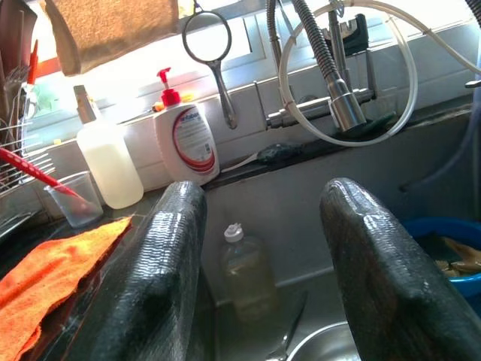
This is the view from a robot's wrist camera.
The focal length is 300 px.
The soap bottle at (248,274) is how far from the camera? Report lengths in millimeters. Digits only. 471
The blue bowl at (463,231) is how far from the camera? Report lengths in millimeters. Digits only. 473
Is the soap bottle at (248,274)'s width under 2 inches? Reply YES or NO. NO
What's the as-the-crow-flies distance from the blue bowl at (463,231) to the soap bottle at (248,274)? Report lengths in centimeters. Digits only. 35.1
